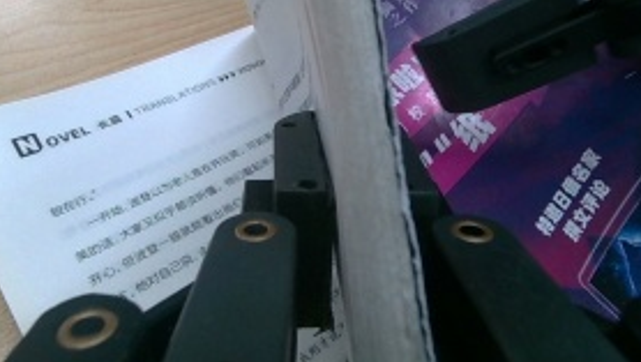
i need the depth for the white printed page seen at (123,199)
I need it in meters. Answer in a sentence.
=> Along the camera's viewing axis, the white printed page seen at (123,199) is 0.133 m out.
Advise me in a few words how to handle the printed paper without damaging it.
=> Grip gently and avoid creasing it.
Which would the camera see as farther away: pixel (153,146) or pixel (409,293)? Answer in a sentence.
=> Between pixel (153,146) and pixel (409,293), the more distant from the lens is pixel (153,146).
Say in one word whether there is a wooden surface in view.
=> Yes
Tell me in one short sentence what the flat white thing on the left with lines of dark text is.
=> It is a printed page with Chinese text.
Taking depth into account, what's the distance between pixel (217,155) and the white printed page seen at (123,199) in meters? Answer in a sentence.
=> Between pixel (217,155) and the white printed page seen at (123,199), the distance is 0.029 m.
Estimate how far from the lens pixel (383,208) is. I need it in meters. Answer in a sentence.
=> Pixel (383,208) lies at roughly 0.065 m from the camera.
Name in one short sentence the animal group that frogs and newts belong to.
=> Frogs and newts are amphibians.
